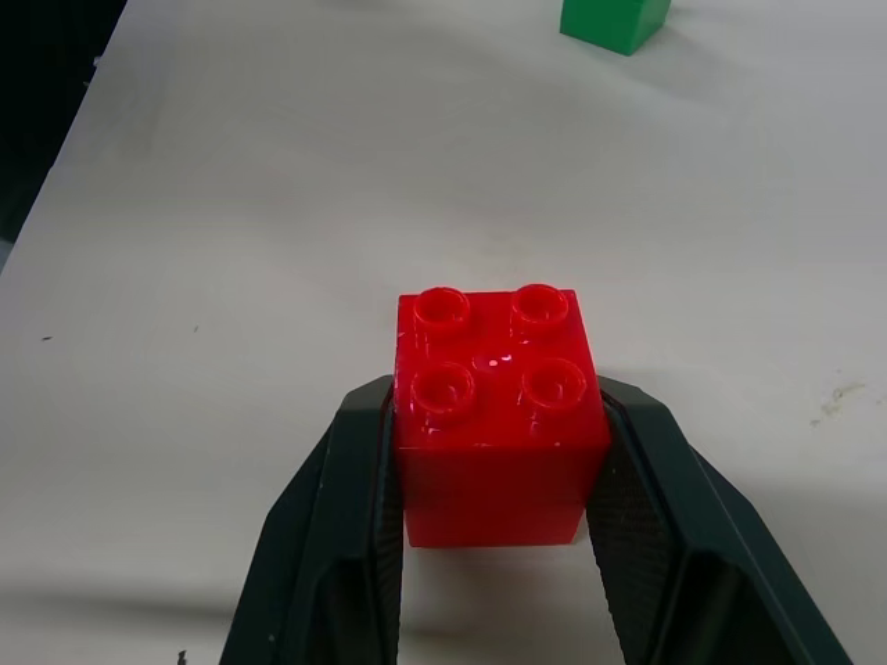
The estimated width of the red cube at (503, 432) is 1 in.
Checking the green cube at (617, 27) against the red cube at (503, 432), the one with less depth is the red cube.
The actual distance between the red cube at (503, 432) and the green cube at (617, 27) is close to 7 in.
